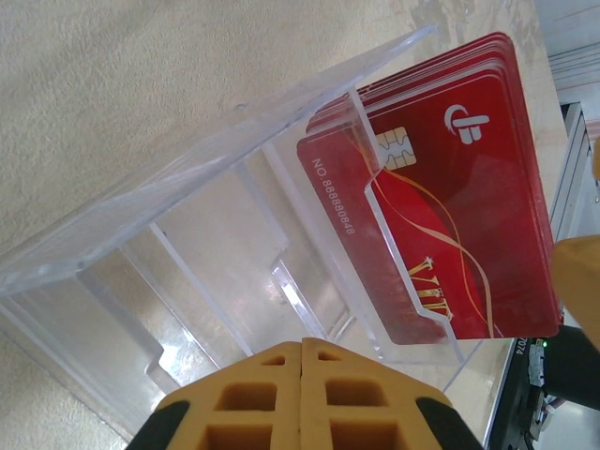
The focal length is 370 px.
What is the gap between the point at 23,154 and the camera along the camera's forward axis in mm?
90

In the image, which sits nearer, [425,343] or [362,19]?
[425,343]

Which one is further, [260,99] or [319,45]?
[319,45]

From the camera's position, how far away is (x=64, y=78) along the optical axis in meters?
0.095

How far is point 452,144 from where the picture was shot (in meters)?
0.090

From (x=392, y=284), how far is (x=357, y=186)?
3.8cm

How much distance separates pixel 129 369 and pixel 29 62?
0.286 ft

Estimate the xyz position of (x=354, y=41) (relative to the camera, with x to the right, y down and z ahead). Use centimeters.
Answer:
(2.7, -8.5, 17.0)

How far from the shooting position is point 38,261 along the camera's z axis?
0.301 ft

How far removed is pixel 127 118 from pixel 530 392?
14.80 inches

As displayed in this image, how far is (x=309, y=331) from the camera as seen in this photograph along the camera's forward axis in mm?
155

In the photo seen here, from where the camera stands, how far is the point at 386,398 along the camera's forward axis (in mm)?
65

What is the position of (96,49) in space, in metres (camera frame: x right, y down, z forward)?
(-0.055, -0.048, 0.100)

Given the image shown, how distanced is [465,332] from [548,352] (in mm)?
253

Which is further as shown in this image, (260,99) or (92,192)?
(260,99)

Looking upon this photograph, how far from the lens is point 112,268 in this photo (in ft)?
0.341

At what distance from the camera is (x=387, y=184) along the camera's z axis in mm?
102
